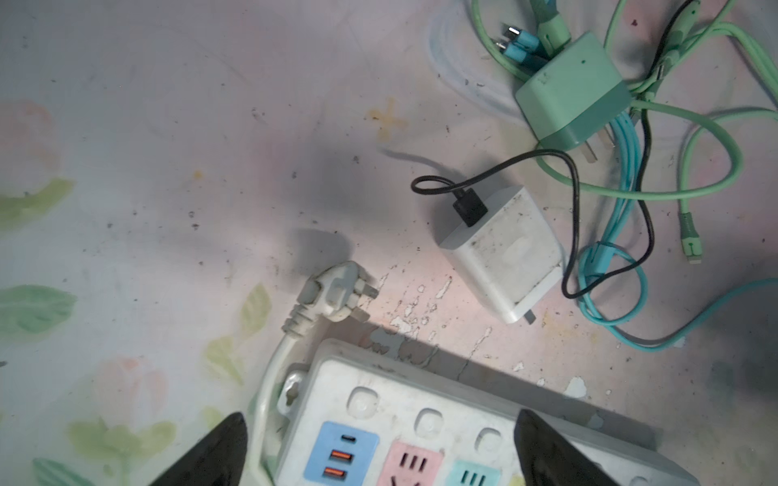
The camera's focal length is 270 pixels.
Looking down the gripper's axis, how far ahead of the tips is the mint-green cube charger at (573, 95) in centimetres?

approx. 11.3 centimeters

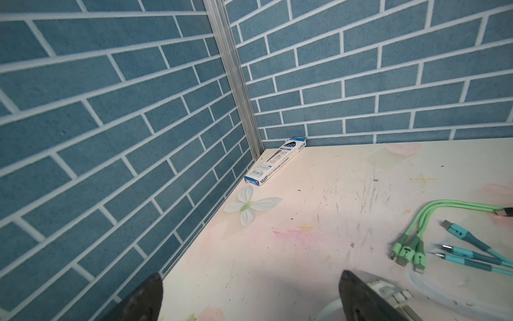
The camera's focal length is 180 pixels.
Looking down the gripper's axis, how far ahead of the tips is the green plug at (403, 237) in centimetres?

approx. 9.9 centimeters

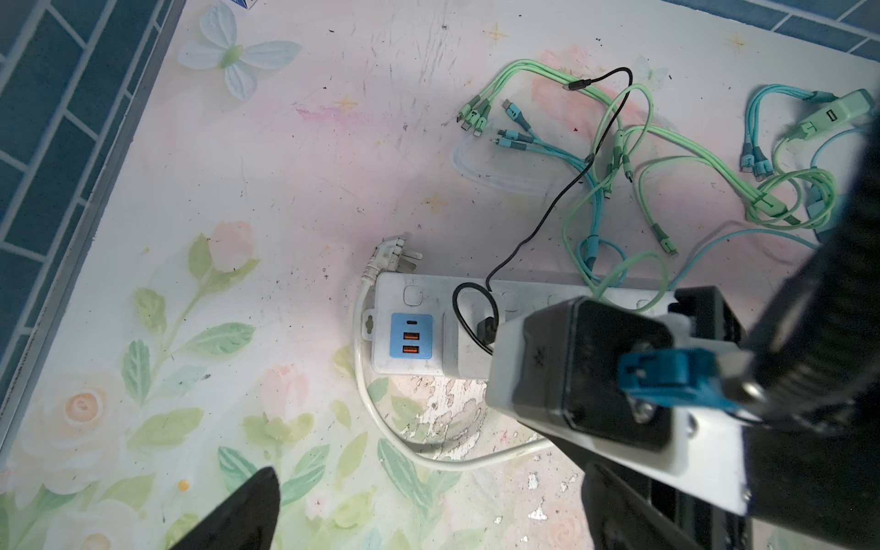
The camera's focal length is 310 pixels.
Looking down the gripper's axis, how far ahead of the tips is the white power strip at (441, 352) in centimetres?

approx. 14.5 centimeters

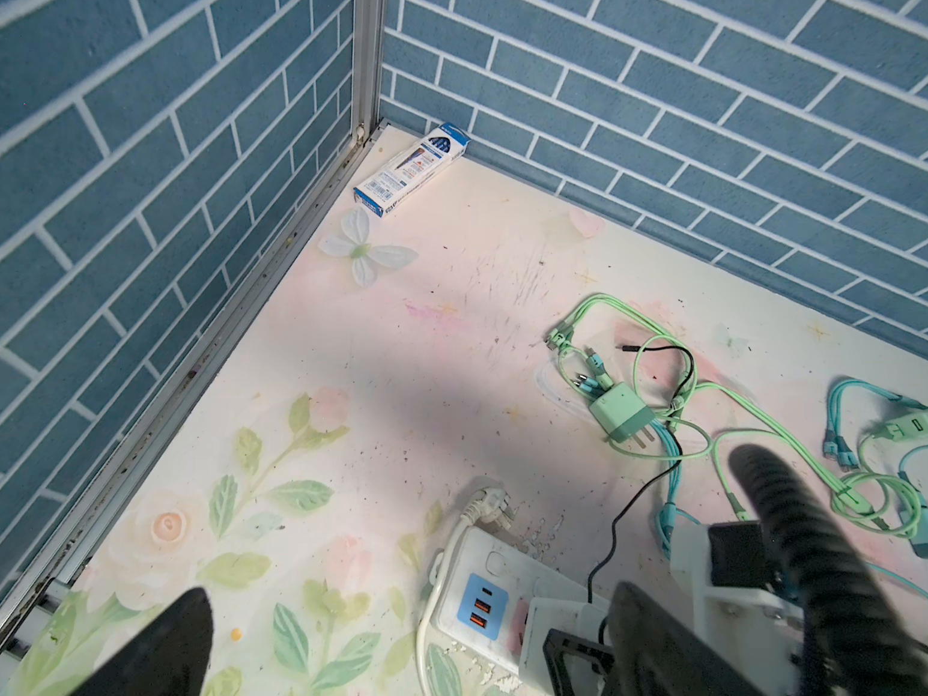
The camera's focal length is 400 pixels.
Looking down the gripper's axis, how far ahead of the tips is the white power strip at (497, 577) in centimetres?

approx. 16.0 centimeters

